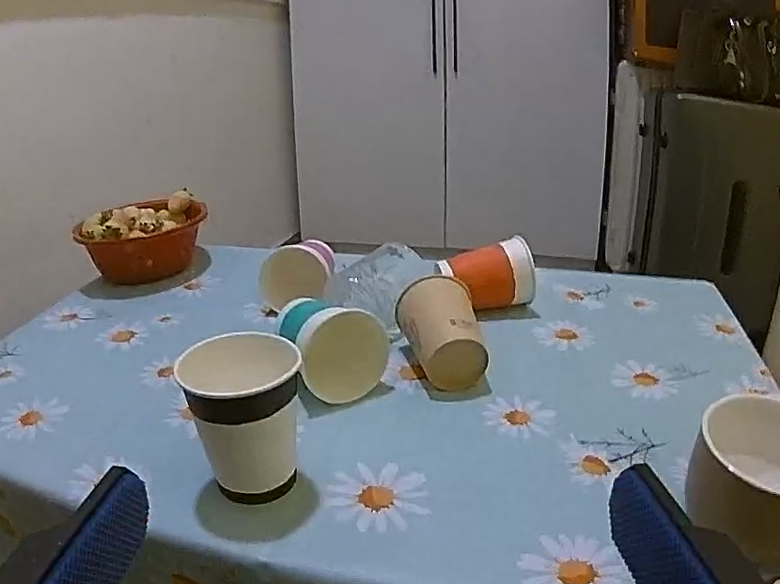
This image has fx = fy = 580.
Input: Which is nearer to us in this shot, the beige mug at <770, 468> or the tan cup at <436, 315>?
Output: The closer one is the beige mug.
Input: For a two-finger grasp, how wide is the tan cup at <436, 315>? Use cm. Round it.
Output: That'd be about 6 centimetres.
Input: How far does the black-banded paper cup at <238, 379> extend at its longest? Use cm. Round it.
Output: Roughly 11 centimetres.
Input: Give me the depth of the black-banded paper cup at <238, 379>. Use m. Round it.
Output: 0.33 metres from the camera.
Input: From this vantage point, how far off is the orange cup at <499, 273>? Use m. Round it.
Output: Looks like 0.56 metres.
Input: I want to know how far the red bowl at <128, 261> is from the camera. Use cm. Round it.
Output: Estimated at 66 centimetres.
